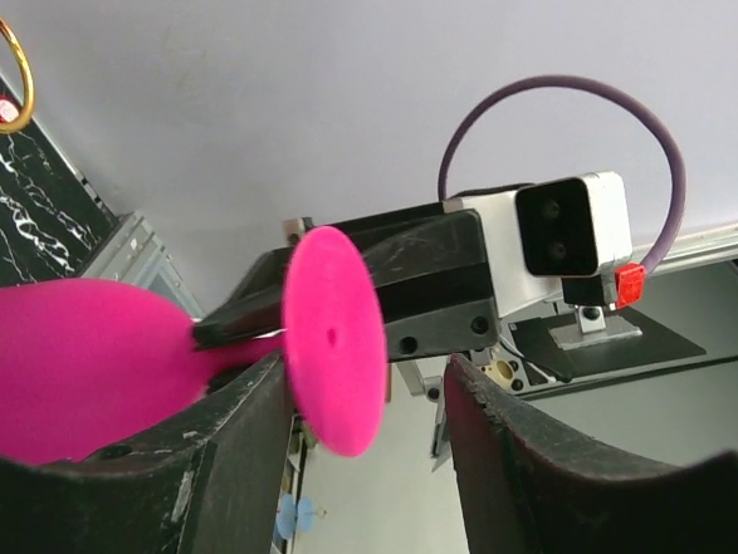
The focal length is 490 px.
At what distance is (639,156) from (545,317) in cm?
29.4

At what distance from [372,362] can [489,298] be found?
0.07 meters

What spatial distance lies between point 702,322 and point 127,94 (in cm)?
311.2

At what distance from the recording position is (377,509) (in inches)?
89.74

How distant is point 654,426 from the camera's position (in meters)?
2.34

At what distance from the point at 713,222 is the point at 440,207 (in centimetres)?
70.3

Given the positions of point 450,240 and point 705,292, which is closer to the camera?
point 450,240

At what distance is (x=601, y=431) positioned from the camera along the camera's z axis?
239.0 cm

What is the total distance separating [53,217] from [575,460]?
689 mm

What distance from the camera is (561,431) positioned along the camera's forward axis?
8.0 centimetres

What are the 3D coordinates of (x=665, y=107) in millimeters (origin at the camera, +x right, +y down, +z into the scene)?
(378, -216, 620)

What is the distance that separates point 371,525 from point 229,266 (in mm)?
1842

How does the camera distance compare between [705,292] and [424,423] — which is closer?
[424,423]

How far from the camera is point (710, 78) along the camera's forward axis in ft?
1.95

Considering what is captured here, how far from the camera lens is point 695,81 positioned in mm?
598

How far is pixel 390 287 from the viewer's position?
21.2cm

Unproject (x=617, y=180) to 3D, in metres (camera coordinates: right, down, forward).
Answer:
(0.103, -0.040, 0.202)

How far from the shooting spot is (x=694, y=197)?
2.313 ft

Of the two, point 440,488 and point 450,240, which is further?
point 440,488

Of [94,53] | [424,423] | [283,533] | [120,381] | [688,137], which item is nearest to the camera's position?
[120,381]

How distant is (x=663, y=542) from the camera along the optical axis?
4.1 cm

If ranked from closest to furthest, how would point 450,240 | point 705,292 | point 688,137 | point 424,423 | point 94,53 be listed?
point 450,240 → point 94,53 → point 688,137 → point 424,423 → point 705,292

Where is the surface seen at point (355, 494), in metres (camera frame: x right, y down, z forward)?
(-0.066, 1.055, 2.362)
